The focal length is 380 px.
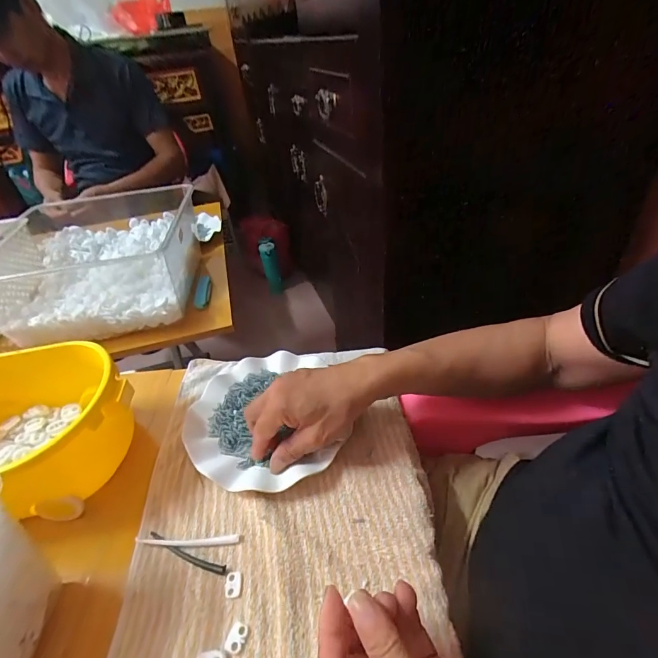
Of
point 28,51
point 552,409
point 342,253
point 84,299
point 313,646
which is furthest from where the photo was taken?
point 342,253

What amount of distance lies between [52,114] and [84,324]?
941 mm

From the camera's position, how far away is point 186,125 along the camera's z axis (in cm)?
151.2

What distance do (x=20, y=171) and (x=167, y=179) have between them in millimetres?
652

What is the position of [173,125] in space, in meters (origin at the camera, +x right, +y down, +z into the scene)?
(-0.599, -0.786, 1.446)

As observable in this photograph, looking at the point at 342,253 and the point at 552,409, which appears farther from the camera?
the point at 342,253

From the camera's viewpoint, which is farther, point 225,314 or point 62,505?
point 225,314

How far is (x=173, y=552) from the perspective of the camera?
1.102 ft

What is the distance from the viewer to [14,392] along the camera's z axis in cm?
44.5

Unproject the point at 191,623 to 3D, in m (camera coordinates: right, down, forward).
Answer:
(-0.109, 0.234, 0.298)

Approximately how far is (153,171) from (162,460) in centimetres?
110.0

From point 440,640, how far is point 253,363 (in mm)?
333

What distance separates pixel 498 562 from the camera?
339 mm

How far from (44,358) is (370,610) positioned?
0.42 metres

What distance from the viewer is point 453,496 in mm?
407

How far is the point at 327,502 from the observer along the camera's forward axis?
363 millimetres

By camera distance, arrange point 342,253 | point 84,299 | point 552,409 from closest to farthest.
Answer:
point 552,409
point 84,299
point 342,253

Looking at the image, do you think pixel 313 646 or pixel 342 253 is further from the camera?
pixel 342 253

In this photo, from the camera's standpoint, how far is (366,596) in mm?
237

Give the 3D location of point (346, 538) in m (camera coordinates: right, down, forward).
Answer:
(0.015, 0.186, 0.333)

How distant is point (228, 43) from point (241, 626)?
211.5cm

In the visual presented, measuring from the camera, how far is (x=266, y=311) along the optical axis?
5.594 feet

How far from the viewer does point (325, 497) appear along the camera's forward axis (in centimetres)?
36.6
